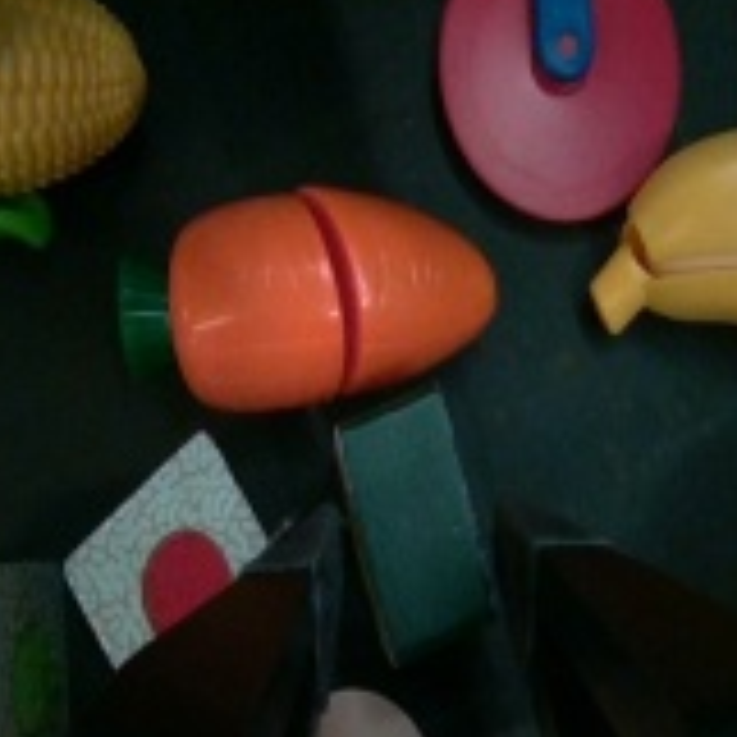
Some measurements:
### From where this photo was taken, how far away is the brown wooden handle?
This photo doesn't show any brown wooden handle.

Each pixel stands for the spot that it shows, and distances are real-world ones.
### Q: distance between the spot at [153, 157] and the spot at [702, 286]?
12.3 centimeters.

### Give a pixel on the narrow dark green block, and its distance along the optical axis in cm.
[400, 519], 12.8 centimeters

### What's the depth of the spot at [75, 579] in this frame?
13.8 centimeters.

